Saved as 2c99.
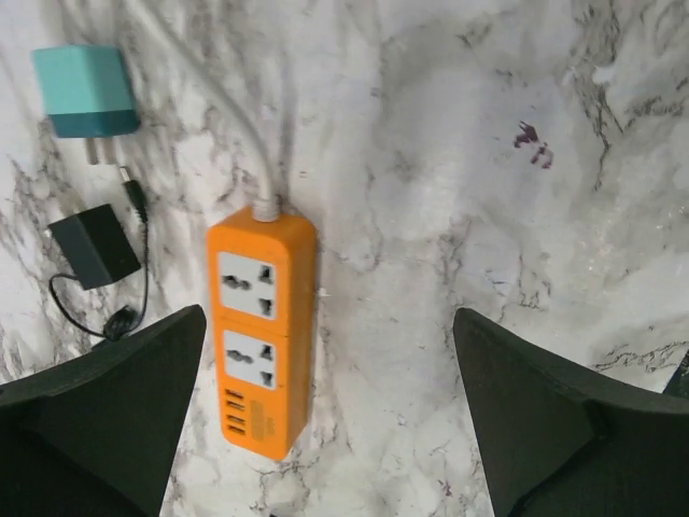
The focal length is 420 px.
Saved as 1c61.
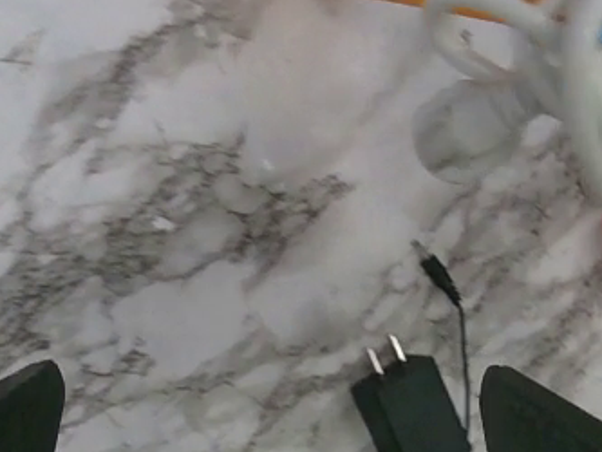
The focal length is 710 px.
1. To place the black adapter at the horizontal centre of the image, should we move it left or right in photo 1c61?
left
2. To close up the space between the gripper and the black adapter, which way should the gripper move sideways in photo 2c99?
left
